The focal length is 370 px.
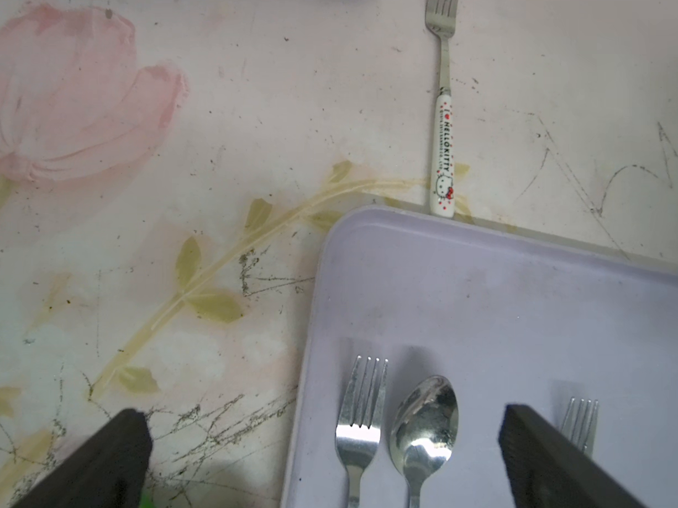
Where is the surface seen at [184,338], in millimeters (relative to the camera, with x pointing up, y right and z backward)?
(-41, -82, -199)

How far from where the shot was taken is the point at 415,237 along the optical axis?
23.1 centimetres

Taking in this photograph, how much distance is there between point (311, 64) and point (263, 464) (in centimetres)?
22.3

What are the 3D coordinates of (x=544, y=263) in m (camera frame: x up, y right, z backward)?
(-0.005, 0.133, -0.249)

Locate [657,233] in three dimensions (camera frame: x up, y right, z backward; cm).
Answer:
(1.5, 23.0, -27.7)

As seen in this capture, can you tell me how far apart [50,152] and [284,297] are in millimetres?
150

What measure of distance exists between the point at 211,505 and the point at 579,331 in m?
0.234

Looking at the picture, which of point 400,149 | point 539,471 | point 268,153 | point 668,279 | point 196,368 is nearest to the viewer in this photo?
point 539,471

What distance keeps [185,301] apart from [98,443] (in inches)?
4.90

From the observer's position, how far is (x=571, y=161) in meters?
0.271

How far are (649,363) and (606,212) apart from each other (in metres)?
0.095

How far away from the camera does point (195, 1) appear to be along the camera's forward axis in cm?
22.6

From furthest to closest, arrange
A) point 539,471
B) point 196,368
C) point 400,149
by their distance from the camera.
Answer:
1. point 400,149
2. point 196,368
3. point 539,471

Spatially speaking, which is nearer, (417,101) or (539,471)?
(539,471)

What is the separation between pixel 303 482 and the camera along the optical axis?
0.651 feet

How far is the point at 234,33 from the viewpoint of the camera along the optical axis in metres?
0.229

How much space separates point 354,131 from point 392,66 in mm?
56

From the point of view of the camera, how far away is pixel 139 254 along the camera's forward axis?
19.9 cm

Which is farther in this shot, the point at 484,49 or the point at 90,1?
the point at 484,49

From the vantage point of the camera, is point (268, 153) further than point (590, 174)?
No

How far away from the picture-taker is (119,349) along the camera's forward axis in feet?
0.627

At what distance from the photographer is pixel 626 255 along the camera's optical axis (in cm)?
26.9

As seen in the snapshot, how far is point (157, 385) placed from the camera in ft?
0.633
